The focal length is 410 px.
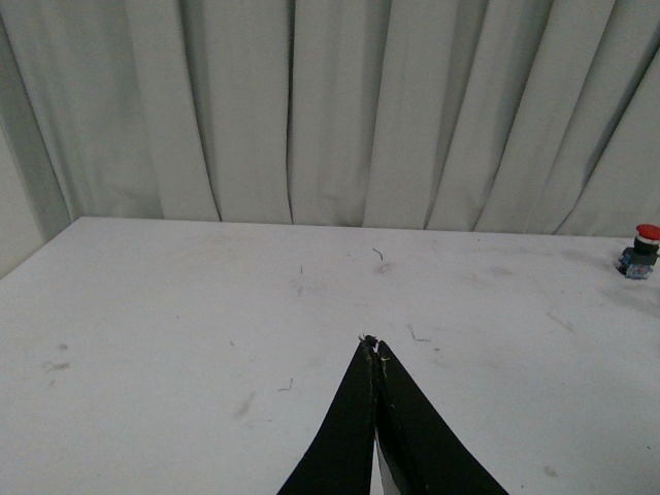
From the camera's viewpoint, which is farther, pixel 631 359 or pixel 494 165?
pixel 494 165

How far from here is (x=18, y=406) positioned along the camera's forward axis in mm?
381

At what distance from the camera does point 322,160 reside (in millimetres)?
627

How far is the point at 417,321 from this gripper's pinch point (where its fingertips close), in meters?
0.42

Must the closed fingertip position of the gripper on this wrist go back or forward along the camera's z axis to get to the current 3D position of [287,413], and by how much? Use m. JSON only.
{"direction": "forward", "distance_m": 0.284}

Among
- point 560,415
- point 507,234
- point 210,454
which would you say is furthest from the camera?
point 507,234

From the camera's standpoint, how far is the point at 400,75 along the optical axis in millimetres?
540

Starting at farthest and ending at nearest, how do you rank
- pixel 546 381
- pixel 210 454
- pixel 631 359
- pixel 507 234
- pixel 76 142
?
pixel 507 234
pixel 76 142
pixel 631 359
pixel 546 381
pixel 210 454

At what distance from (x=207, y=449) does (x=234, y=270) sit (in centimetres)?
27.7

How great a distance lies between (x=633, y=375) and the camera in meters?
0.44

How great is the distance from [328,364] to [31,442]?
10.79 inches

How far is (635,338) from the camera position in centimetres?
49.6

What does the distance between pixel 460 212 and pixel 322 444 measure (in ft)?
2.19

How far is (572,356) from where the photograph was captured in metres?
0.47

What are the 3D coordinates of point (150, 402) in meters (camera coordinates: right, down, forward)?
(-0.172, 0.142, 0.389)

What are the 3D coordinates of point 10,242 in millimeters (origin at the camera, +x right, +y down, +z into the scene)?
(-450, -15, 573)

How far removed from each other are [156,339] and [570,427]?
1.436 feet

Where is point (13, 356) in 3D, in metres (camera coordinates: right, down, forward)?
(-0.338, 0.110, 0.435)

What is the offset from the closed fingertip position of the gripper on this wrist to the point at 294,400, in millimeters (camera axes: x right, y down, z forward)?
(-44, 121, 296)

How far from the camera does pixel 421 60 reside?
0.53 meters

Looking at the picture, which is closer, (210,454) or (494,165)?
(210,454)

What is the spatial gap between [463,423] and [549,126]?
43.1 cm

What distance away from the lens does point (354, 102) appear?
571 millimetres

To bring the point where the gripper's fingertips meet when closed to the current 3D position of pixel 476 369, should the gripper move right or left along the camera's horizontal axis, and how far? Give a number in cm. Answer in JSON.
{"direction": "right", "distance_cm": 15.0}

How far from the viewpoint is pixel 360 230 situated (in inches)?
27.71

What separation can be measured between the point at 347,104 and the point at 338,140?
0.06 metres

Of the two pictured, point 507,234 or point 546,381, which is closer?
point 546,381
